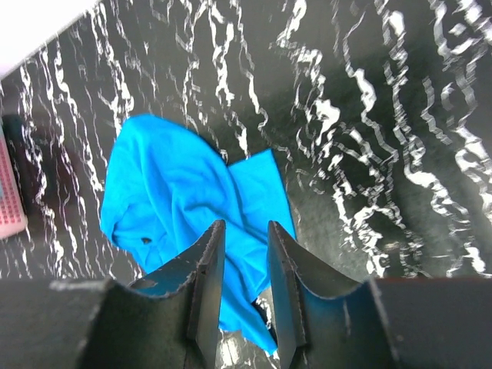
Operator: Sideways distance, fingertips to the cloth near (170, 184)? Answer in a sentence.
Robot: The TCP must translate sideways to align with the cloth near (170, 184), by 4.7 in left.
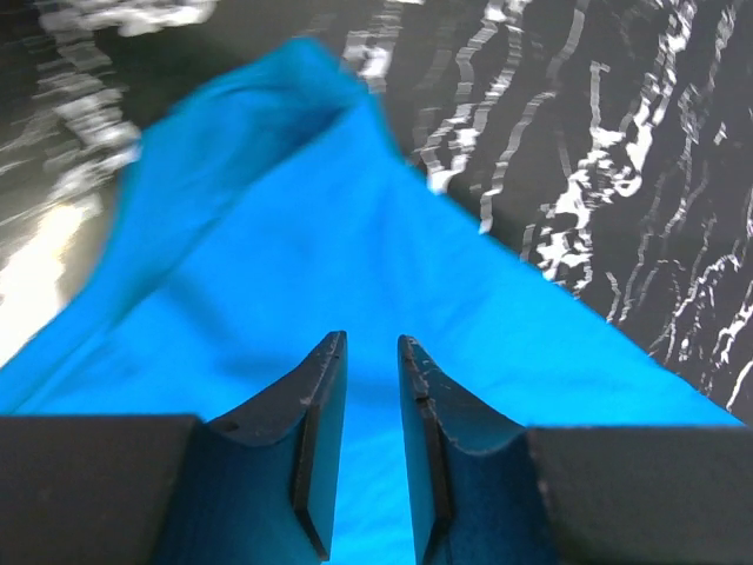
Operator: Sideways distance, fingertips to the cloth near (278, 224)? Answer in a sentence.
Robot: The TCP must translate sideways to align with the cloth near (278, 224), by 1.9 in left.
